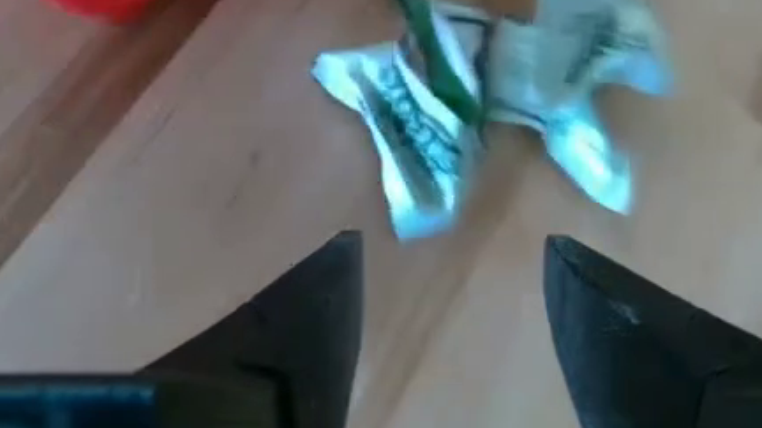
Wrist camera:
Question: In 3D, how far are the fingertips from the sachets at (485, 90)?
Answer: 2.6 in.

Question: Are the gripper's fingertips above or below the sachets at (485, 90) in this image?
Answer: Below.

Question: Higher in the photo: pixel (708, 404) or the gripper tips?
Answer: The gripper tips.

